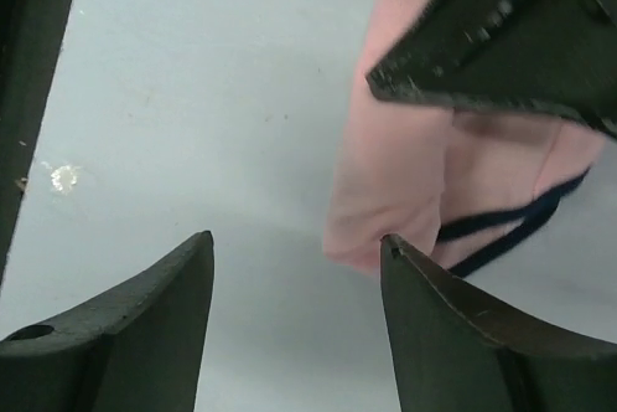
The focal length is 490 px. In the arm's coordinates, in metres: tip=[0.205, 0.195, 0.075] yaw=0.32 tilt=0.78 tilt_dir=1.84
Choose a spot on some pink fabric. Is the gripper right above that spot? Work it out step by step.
Pink fabric: pixel (419, 168)
Spot straight below the gripper: (290, 211)
Error right in the picture ≈ 0.046 m
Error up in the picture ≈ 0.021 m
Picture right, in the arm's axes = (cos(yaw), sin(yaw)) = (cos(0.32), sin(0.32)) = (0.949, 0.315)
Picture up, in the arm's axes = (-sin(yaw), cos(yaw)) = (-0.315, 0.949)
Move = error right * picture right + error up * picture up = 0.046 * (0.949, 0.315) + 0.021 * (-0.315, 0.949) = (0.037, 0.034) m
Goal = tip + move = (0.205, 0.195) + (0.037, 0.034) = (0.242, 0.229) m
Distance to move = sqrt(0.037^2 + 0.034^2) = 0.050 m
Lined up (within 0.02 m)? 0.050 >= 0.02, so no
